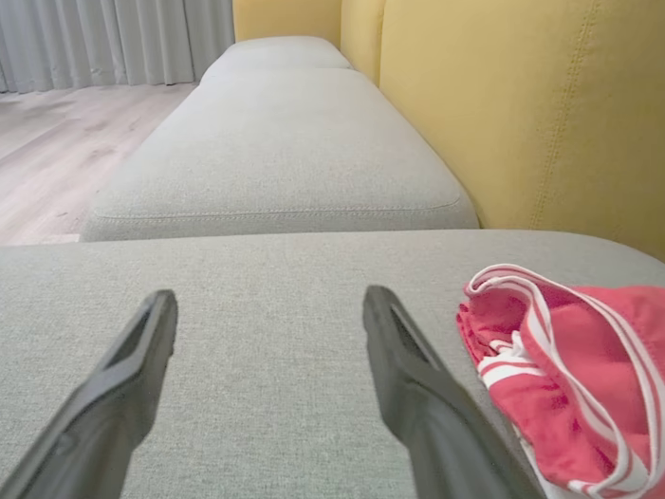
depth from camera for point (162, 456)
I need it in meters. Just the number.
0.223

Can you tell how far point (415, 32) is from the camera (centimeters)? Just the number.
109.4

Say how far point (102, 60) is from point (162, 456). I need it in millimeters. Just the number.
3816

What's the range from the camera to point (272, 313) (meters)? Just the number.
0.332

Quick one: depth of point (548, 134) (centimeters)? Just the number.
57.3

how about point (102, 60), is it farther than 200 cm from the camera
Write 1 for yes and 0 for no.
1

